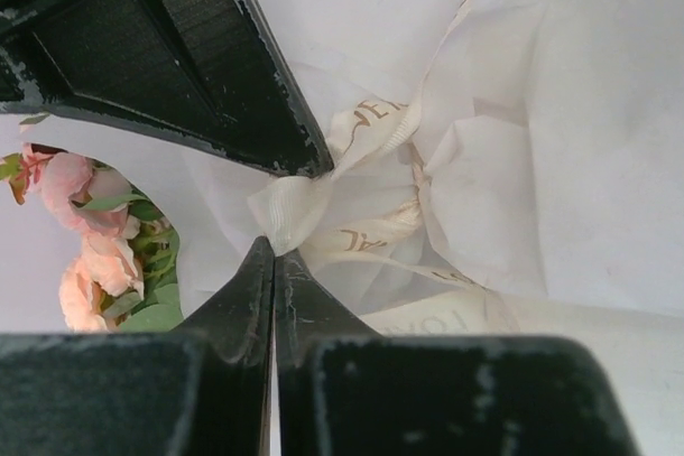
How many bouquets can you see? Just one.
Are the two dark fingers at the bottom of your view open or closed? They are closed, with their tips together at the ribbon.
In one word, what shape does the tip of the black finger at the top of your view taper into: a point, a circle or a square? Point
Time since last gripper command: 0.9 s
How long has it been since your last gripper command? It has been 0.9 s since my last gripper command.
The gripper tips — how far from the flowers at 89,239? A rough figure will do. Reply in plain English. The flowers at 89,239 is located 22 centimetres from the end effector's fingertips.
